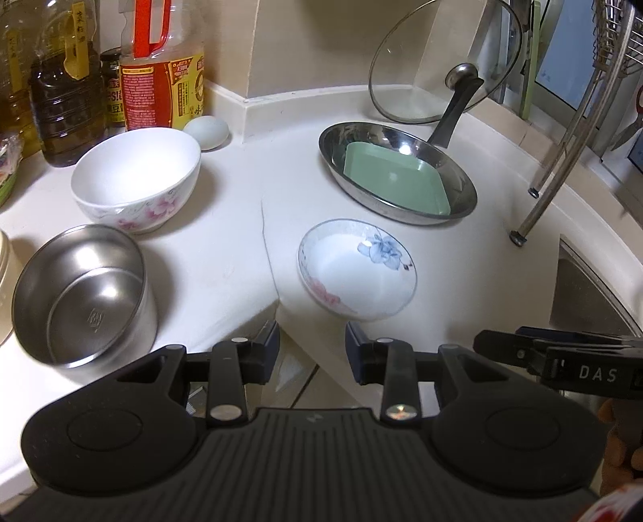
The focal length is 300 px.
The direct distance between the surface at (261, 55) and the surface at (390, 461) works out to 0.395 metres.
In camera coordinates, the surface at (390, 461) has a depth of 0.045 metres.
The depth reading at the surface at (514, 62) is 0.402 metres.
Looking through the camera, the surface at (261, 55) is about 0.307 metres away.
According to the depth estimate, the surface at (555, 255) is 0.373 metres from the camera.
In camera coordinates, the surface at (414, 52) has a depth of 0.522 metres.
